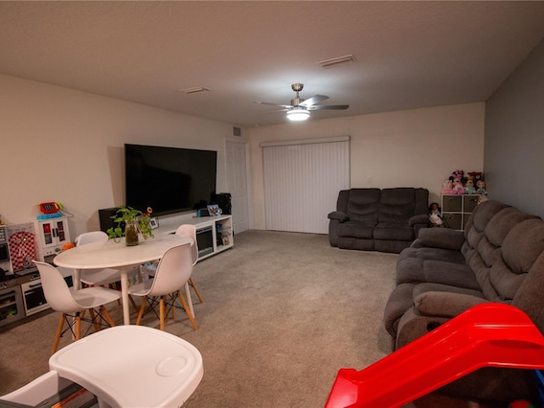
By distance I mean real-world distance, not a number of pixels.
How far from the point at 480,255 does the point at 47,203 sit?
4566 mm

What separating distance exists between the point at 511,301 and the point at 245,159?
5849mm

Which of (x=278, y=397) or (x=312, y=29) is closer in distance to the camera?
(x=278, y=397)

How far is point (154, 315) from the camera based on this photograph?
299cm

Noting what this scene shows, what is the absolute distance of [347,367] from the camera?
2.01 metres

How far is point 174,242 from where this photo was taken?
280 centimetres

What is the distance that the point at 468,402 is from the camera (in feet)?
5.22

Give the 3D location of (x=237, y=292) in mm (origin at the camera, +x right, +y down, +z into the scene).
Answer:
(-414, 1065, 3423)

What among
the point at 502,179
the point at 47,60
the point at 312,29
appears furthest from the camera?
the point at 502,179

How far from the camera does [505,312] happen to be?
123 centimetres

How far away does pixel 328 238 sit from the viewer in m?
5.85

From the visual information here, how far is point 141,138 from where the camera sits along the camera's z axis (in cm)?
443

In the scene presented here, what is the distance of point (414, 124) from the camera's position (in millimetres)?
5295

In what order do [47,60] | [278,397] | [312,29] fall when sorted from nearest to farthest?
[278,397] < [312,29] < [47,60]

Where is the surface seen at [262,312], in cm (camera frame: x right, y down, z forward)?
(-9, 112, 291)

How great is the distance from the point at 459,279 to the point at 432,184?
11.4 ft

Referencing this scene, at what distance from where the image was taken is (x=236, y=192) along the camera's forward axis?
21.2 ft

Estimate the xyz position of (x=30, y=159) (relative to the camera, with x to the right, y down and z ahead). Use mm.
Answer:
(-2667, -493, 3252)

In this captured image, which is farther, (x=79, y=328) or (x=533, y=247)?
(x=79, y=328)

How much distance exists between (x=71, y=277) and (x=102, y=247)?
1121 mm

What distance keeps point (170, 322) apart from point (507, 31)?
3.98 meters

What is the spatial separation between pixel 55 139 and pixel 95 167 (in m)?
0.53

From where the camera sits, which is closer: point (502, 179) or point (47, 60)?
point (47, 60)
